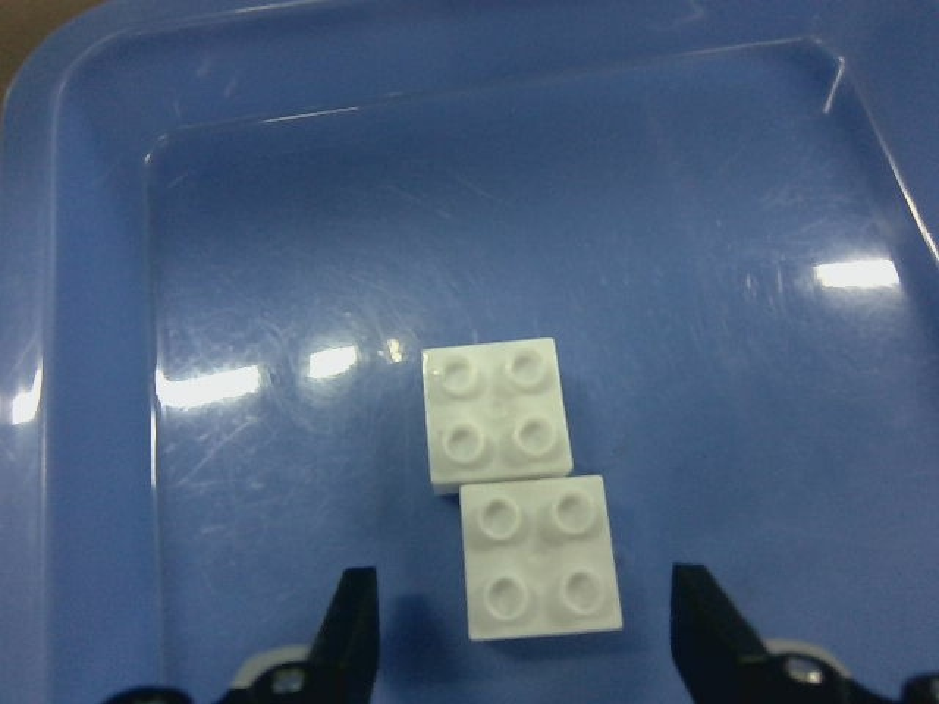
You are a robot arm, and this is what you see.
Q: Set the gripper width for the block near (539, 565): how wide is it? Reply in plain English.
A: I'd say 1.2 in.
Q: What is the depth value of the block near (539, 565)? Reply in plain English.
A: The block near (539, 565) sits about 5.5 in away.
